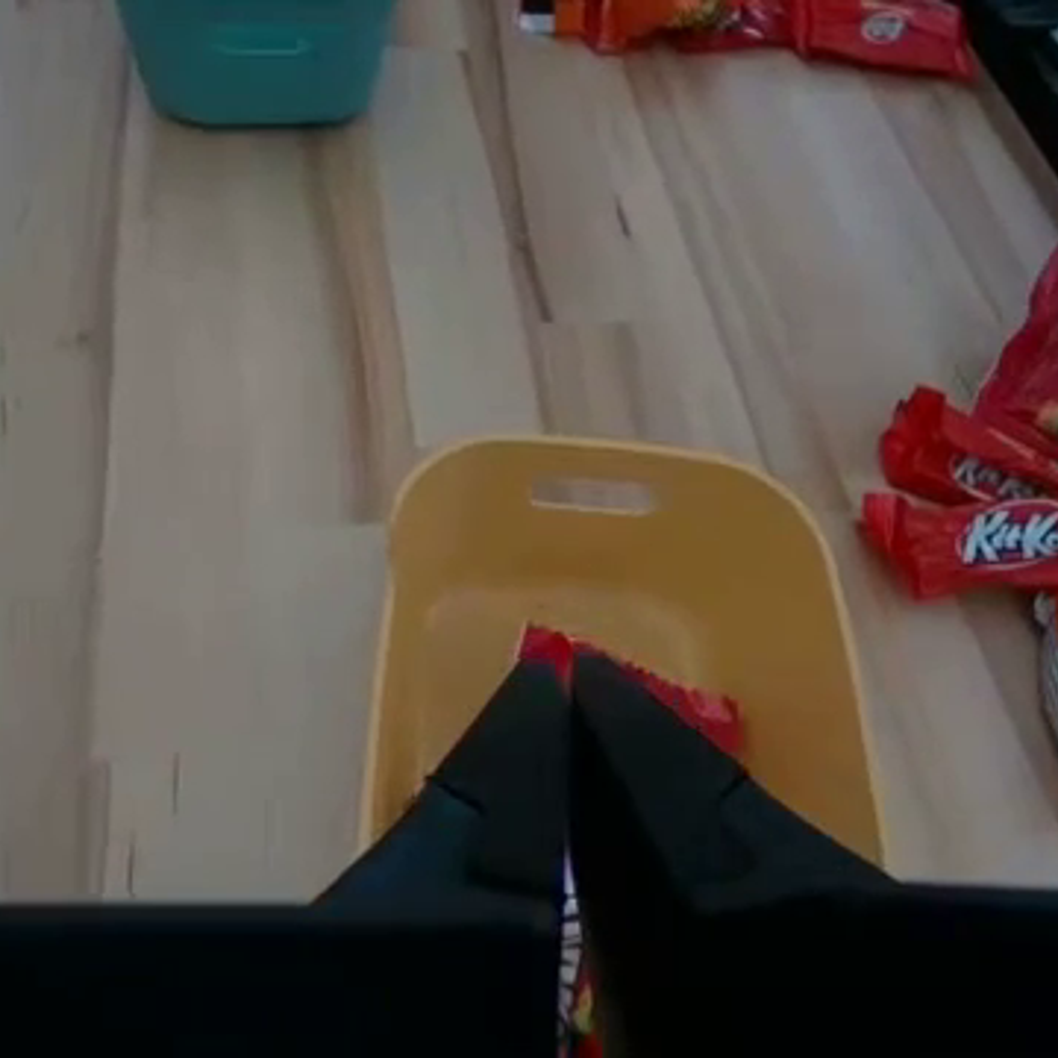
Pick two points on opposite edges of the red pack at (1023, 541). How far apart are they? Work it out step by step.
Actual size ≈ 2.5 cm
Edges: (1022, 501), (1025, 586)
Apparent size = √((1025 - 1022)² + (586 - 501)²) = 85 px
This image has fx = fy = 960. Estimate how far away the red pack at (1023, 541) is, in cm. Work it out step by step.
Distance = focal length × actual size / apparent size = 960 × 2.5 / 85 = 28.2 cm
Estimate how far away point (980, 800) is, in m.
0.260
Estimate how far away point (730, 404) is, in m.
0.323
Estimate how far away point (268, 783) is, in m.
0.241
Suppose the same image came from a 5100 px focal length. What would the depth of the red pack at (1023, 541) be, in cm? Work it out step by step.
Distance = focal length × actual size / apparent size = 5100 × 2.5 / 85 = 150.0 cm
